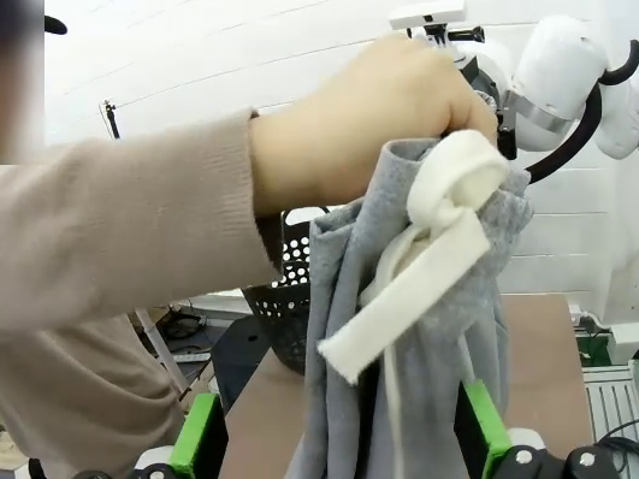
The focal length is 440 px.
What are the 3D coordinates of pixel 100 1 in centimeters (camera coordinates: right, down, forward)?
(-108.8, -122.0, 177.7)

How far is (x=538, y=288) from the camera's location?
1.753 meters

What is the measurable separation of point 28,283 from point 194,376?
7.064 ft

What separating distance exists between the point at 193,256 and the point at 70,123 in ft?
8.368

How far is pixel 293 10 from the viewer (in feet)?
5.094

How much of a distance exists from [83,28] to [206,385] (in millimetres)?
1924

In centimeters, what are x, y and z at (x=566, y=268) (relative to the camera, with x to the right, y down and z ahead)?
(106.2, 11.8, 166.4)

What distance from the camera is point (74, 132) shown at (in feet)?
7.322

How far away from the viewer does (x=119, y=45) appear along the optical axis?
1.865 m

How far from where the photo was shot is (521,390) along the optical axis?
610 mm

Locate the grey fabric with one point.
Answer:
(347, 309)

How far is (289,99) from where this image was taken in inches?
68.26

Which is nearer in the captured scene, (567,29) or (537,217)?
(567,29)

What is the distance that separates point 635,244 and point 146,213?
6.292 feet

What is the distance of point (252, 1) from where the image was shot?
1.584 m

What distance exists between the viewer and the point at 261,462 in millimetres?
586

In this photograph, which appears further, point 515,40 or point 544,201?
point 544,201

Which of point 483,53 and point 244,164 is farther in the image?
point 483,53
